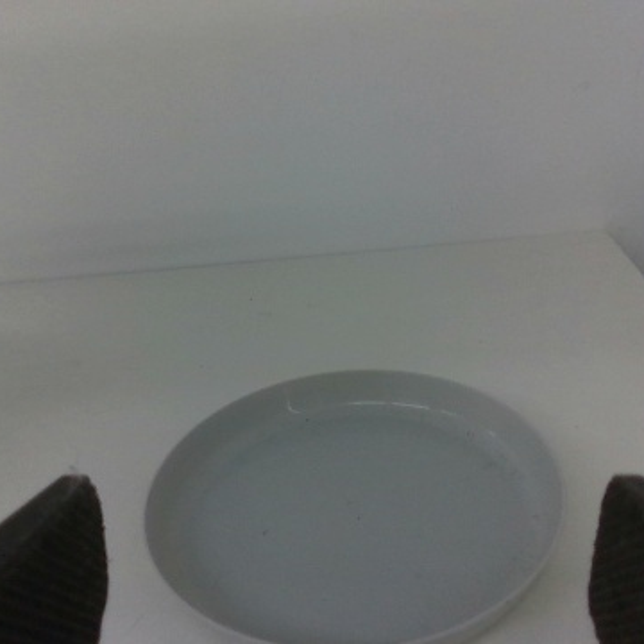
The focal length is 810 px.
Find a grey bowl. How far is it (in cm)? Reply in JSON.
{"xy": [355, 498], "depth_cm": 38.0}
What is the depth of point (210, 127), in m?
0.600
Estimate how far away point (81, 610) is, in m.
0.108
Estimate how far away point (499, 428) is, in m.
0.404
